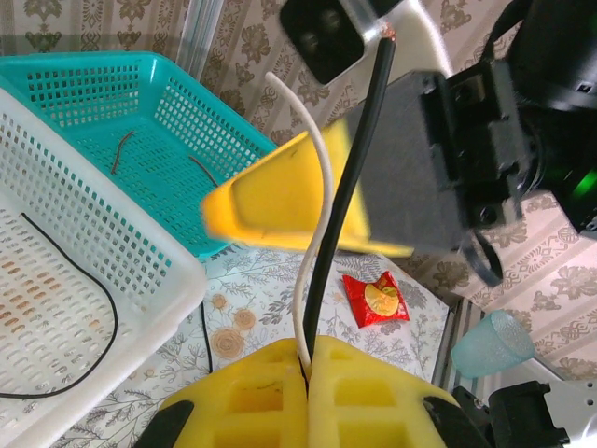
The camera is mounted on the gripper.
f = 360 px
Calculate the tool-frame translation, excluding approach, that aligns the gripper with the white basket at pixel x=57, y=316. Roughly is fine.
25 cm left, then 17 cm down.
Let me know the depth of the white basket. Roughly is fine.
Approximately 36 cm.
